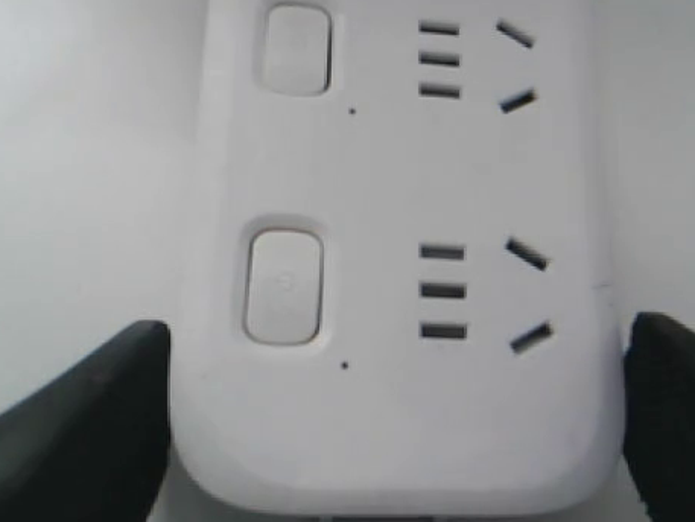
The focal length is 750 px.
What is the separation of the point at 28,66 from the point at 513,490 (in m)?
0.120

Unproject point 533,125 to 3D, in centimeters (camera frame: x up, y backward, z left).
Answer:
(2.4, -12.9, -3.3)

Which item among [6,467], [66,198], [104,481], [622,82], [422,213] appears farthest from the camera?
[622,82]

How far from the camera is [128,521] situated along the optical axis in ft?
0.352

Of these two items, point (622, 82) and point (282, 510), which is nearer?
point (282, 510)

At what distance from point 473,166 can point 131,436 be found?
0.067m

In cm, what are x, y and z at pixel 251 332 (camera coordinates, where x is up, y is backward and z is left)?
(-1.1, -11.5, 1.4)

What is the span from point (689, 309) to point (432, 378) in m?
0.071

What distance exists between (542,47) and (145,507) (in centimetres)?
10.0

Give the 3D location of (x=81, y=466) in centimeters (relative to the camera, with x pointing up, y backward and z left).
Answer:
(-2.4, -9.2, 3.1)

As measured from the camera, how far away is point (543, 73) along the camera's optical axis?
13.2cm

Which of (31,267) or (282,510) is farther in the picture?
(31,267)

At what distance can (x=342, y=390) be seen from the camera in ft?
0.373

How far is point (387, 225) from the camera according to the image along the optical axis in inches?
4.77

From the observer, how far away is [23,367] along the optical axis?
5.40 inches

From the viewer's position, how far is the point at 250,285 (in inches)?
4.60

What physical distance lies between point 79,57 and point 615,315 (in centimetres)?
11.4

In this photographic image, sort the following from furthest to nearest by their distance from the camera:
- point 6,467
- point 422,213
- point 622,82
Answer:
point 622,82
point 422,213
point 6,467

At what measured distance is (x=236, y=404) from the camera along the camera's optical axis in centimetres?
11.2

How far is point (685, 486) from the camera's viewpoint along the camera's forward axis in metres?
0.100

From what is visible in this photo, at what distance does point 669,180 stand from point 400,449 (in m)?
0.092

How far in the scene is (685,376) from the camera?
0.098 m

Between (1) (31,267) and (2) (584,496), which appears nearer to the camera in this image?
(2) (584,496)
